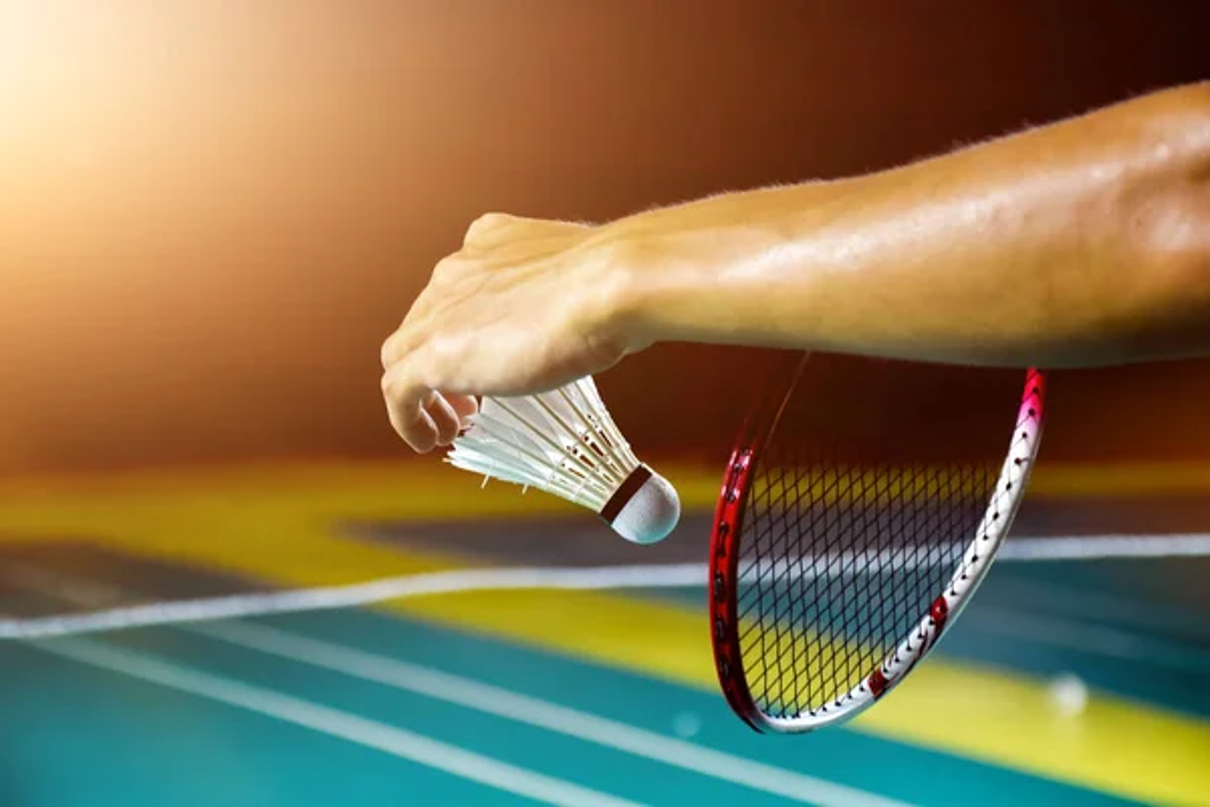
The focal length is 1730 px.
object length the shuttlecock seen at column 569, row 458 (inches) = 3.2
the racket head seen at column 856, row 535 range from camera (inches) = 37.0
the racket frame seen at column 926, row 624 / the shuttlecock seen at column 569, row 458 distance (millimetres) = 166
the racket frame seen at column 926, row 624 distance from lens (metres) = 0.687
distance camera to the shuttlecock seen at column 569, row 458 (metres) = 0.630
